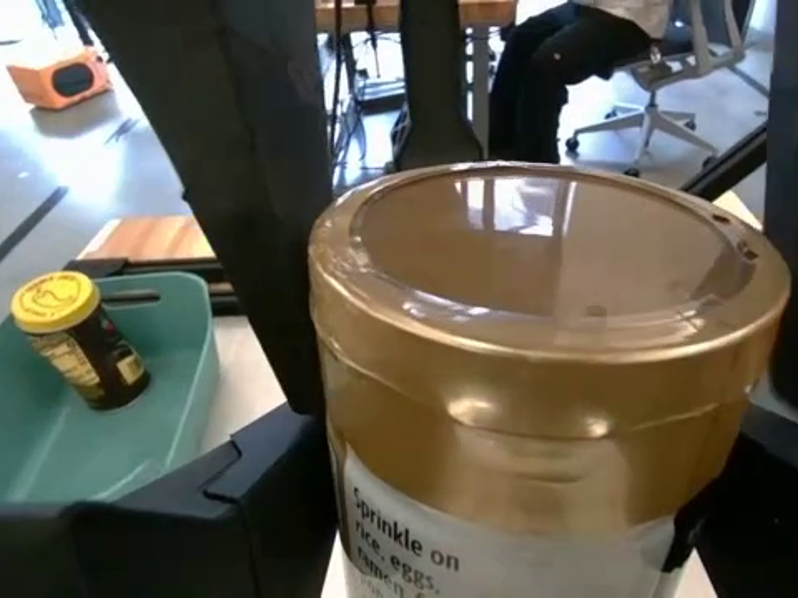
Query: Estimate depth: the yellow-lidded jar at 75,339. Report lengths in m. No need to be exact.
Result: 0.37 meters
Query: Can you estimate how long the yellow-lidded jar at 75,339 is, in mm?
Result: 112 millimeters
